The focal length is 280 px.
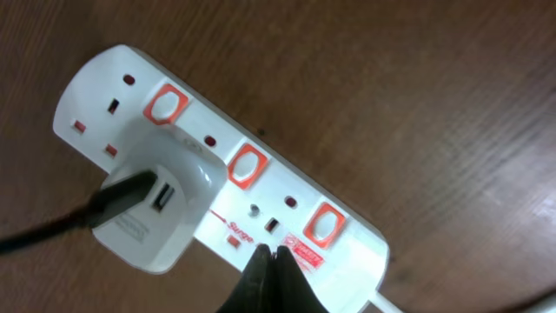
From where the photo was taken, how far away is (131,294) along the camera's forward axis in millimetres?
211

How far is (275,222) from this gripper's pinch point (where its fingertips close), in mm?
67

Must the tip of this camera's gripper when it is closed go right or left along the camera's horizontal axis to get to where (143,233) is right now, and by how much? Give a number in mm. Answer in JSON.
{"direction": "left", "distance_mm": 61}

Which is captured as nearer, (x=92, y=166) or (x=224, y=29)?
(x=224, y=29)

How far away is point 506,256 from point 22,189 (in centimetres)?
33.8

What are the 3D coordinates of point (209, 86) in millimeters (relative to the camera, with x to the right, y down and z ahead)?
(-42, -44, 179)

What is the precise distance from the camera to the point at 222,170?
5.54 inches

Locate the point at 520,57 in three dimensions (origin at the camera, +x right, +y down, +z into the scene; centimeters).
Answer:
(13.9, -5.5, 15.8)

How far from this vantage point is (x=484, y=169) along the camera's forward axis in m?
0.169

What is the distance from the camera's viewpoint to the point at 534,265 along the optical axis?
0.574ft

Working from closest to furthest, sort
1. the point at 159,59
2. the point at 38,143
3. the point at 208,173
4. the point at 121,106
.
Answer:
1. the point at 208,173
2. the point at 121,106
3. the point at 159,59
4. the point at 38,143

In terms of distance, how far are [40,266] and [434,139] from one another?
0.298 meters

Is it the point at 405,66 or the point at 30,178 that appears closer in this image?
the point at 405,66

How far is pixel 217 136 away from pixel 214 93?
1.46 inches

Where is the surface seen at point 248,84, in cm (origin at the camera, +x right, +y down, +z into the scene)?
(-1.7, -4.4, 17.7)

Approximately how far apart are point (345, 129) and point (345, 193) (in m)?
0.041

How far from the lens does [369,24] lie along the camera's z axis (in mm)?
164

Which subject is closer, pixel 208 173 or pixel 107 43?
pixel 208 173

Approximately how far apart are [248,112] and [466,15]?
137 millimetres

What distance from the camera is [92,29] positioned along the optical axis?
183 mm

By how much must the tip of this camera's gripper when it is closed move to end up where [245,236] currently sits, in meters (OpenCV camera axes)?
(-0.017, 0.013, 0.070)

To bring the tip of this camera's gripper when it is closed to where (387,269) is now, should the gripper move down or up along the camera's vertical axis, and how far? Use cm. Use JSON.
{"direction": "down", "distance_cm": 4.1}

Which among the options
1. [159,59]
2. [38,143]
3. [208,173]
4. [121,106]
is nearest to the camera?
[208,173]

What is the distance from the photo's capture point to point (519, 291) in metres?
0.178

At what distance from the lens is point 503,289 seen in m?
0.179

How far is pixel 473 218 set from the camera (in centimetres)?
17.4
